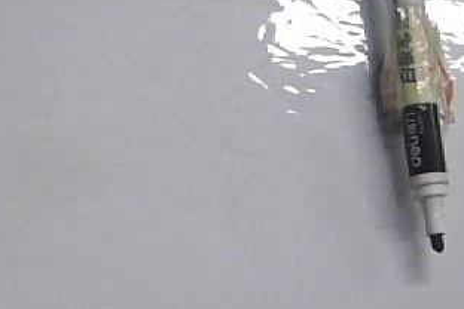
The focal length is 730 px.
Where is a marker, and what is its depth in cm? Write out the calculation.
Position in the image: (414, 75)
Opposite edges: (381, 85), (451, 85)
Size in pixels = 451 - 381 = 70 px
Real size ≈ 2.8 cm
Distance from the camera = focal length × real size / size in pixels = 730 × 2.8 / 70 = 29.2 cm
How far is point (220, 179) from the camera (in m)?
0.30
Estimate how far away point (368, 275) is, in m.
0.29
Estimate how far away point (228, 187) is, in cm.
29.9
